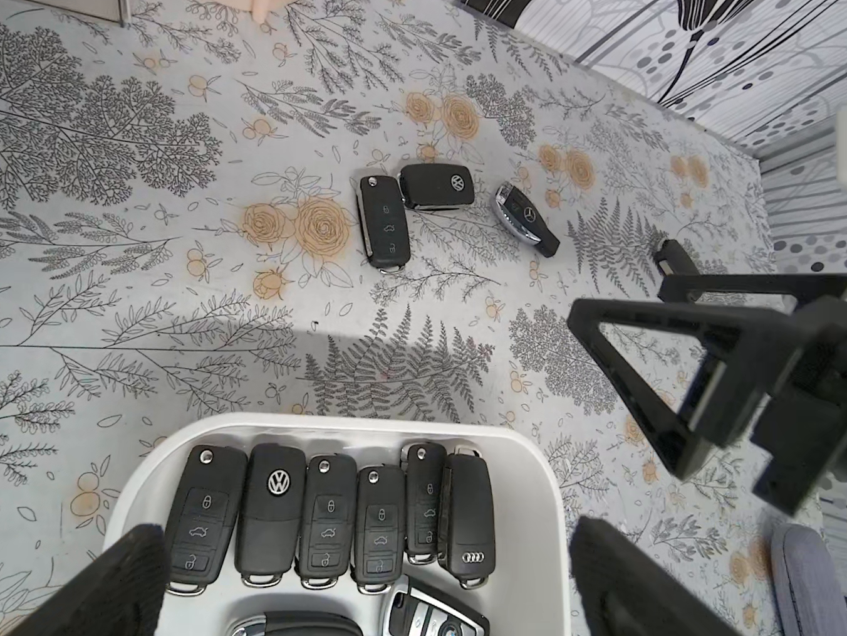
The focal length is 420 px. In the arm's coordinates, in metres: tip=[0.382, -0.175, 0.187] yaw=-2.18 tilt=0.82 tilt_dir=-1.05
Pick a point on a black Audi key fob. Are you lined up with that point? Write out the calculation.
Black Audi key fob: at (327, 509)
Spot straight below the gripper: (244, 466)
Gap right in the picture ≈ 0.049 m
Gap up in the picture ≈ -0.025 m
Picture right, in the arm's axes = (cos(yaw), sin(yaw)) = (cos(-2.18), sin(-2.18)) = (-0.572, -0.820)
Picture up, in the arm's axes = (-sin(yaw), cos(yaw)) = (0.820, -0.572)
Move = gap right · picture right + gap up · picture up = 0.049 · (-0.572, -0.820) + (-0.025) · (0.820, -0.572) = (-0.049, -0.026) m
Target = tip + move = (0.382, -0.175) + (-0.049, -0.026) = (0.333, -0.201) m
Distance to move = √((-0.049)² + (-0.026)²) = 0.055 m
Lined up (within 0.02 m)? 0.055 ≥ 0.02, so no
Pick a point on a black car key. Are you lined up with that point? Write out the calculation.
Black car key: at (269, 525)
Spot straight below the gripper: (244, 466)
Gap right in the picture ≈ 0.015 m
Gap up in the picture ≈ -0.030 m
Picture right, in the arm's axes = (cos(yaw), sin(yaw)) = (cos(-2.18), sin(-2.18)) = (-0.572, -0.820)
Picture up, in the arm's axes = (-sin(yaw), cos(yaw)) = (0.820, -0.572)
Move = gap right · picture right + gap up · picture up = 0.015 · (-0.572, -0.820) + (-0.030) · (0.820, -0.572) = (-0.033, 0.005) m
Target = tip + move = (0.382, -0.175) + (-0.033, 0.005) = (0.349, -0.170) m
Distance to move = √((-0.033)² + 0.005²) = 0.033 m
Lined up (within 0.02 m)? 0.033 ≥ 0.02, so no
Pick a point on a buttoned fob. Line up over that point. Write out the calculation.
Buttoned fob: at (382, 480)
Spot straight below the gripper: (244, 466)
Gap right in the picture ≈ 0.085 m
Gap up in the picture ≈ -0.012 m
Picture right, in the arm's axes = (cos(yaw), sin(yaw)) = (cos(-2.18), sin(-2.18)) = (-0.572, -0.820)
Picture up, in the arm's axes = (-sin(yaw), cos(yaw)) = (0.820, -0.572)
Move = gap right · picture right + gap up · picture up = 0.085 · (-0.572, -0.820) + (-0.012) · (0.820, -0.572) = (-0.058, -0.063) m
Target = tip + move = (0.382, -0.175) + (-0.058, -0.063) = (0.324, -0.238) m
Distance to move = √((-0.058)² + (-0.063)²) = 0.086 m
Lined up to begin with (within 0.02 m)? 0.086 ≥ 0.02, so no
